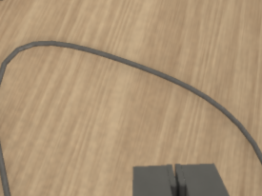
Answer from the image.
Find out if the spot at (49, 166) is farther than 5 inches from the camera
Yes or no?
Yes.

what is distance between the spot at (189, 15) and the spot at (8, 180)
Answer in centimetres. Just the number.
14.7

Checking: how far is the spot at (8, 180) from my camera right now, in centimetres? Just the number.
20.6

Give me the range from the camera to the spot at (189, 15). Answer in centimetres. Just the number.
26.3

